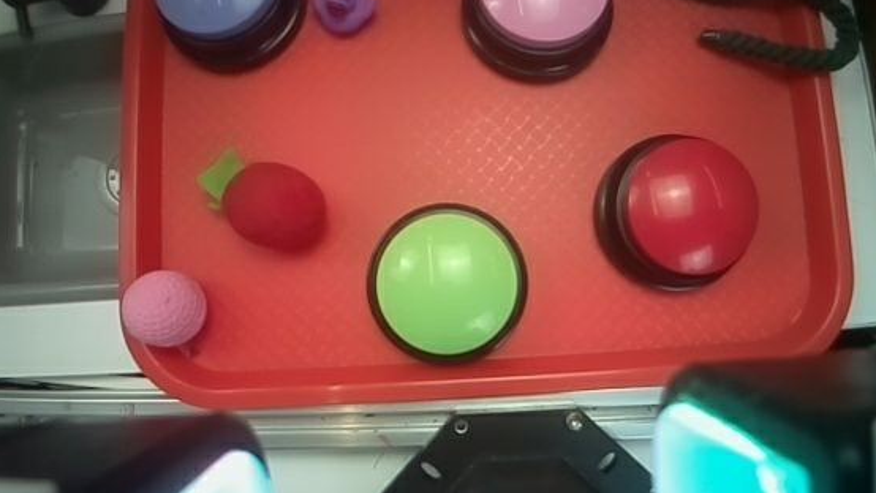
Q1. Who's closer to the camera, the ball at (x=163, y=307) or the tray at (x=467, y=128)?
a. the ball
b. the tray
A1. a

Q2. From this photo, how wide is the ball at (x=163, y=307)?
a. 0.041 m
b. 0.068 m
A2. a

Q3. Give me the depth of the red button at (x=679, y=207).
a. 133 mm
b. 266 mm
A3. b

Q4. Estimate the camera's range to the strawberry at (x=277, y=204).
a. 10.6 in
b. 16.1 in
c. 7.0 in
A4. a

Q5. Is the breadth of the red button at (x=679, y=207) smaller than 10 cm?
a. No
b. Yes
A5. b

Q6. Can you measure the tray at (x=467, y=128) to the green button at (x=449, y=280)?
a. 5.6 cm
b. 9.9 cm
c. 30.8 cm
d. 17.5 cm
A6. b

